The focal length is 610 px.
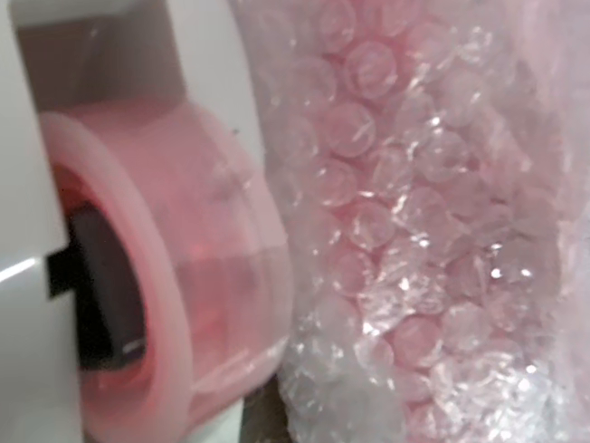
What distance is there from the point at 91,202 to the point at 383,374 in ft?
0.284

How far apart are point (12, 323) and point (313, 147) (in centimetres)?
6.9

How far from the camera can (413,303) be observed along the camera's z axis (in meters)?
0.127

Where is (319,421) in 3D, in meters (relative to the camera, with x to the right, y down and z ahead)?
(0.005, 0.045, 0.149)

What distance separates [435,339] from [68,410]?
7.9cm

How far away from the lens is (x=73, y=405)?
7.5cm

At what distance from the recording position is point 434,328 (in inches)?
5.08

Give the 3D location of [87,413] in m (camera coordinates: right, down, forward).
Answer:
(-0.028, 0.024, 0.078)

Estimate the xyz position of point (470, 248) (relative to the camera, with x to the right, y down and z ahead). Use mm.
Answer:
(33, 5, 126)

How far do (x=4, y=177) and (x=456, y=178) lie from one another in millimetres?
87

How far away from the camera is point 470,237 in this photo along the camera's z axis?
12.5 centimetres

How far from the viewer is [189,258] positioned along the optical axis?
0.070 metres

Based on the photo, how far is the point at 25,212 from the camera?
0.208 feet

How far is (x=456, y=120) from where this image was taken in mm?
122

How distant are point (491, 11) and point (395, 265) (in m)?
0.052

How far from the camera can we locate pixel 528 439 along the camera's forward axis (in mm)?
145

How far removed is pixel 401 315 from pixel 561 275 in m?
0.034

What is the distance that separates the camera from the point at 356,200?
0.121 m
